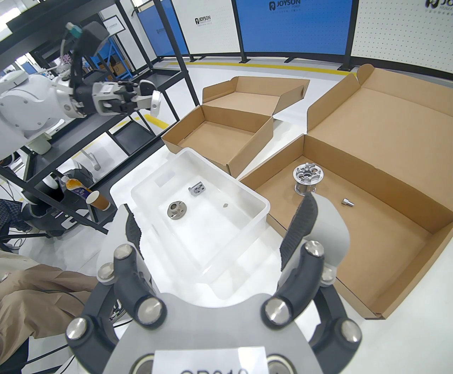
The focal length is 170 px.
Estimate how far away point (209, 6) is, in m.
2.145
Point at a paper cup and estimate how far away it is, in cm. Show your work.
Position in the image: (95, 199)
Edges: (89, 194), (106, 210)
Apparent size = sqrt((106 - 89)^2 + (210 - 194)^2) = 23 px
True size ≈ 11.4 cm
Depth = focal length * true size / apparent size = 170 * 11.4 / 23 = 84.3 cm
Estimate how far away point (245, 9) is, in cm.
184.5
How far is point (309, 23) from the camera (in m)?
1.511
